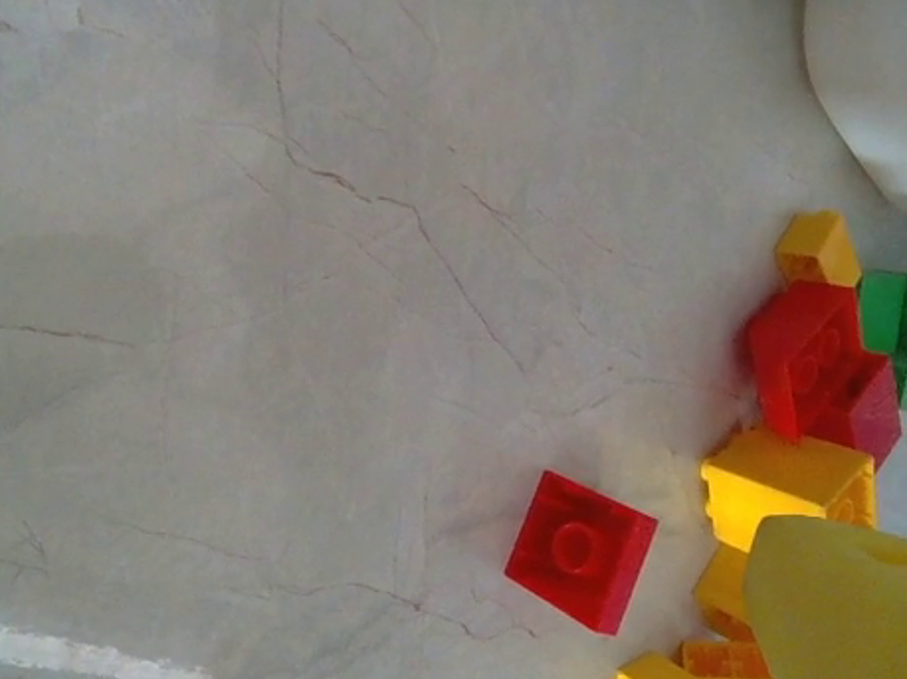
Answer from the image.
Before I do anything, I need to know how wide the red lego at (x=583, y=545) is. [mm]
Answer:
33 mm.
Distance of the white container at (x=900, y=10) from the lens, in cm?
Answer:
23 cm.
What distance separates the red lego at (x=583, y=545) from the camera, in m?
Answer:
0.21 m.
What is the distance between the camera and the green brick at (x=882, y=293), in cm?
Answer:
30 cm.
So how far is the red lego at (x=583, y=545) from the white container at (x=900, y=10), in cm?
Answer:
18 cm.
